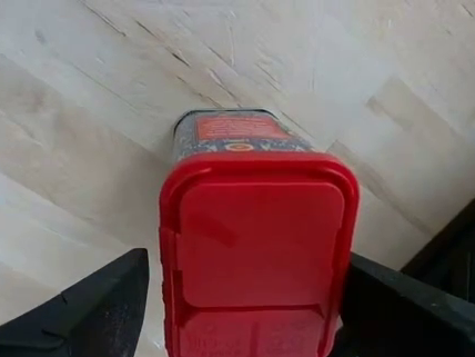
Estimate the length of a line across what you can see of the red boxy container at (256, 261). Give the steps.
Real size ≈ 4.6 cm
Edges: (160, 243), (351, 243)
Apparent size = 351 − 160 = 191 px
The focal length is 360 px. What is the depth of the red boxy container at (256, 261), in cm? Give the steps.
Depth = focal length × real size / apparent size = 360 × 4.6 / 191 = 8.7 cm
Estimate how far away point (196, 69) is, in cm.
14.9
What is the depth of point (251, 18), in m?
0.142
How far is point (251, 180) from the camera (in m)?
0.079
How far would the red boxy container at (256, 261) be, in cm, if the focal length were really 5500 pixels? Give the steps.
Depth = focal length × real size / apparent size = 5500 × 4.6 / 191 = 132.5 cm
